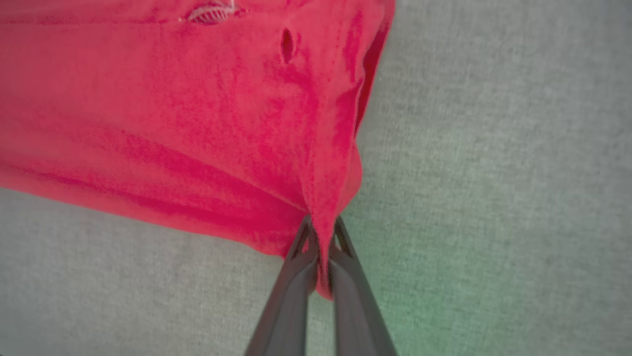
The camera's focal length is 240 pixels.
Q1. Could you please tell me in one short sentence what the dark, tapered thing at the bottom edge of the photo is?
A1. It is the gripper, with its two fingers.

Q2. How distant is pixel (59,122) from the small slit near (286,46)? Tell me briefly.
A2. Best guess: 11.3 cm.

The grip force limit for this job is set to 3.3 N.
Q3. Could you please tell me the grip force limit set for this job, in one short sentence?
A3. The grip force limit is 3.3 N.

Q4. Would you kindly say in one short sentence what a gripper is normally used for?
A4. A gripper is normally used for grasping and holding objects.

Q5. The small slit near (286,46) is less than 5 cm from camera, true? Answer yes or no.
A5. No

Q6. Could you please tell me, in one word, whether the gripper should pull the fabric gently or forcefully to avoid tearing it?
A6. Gently

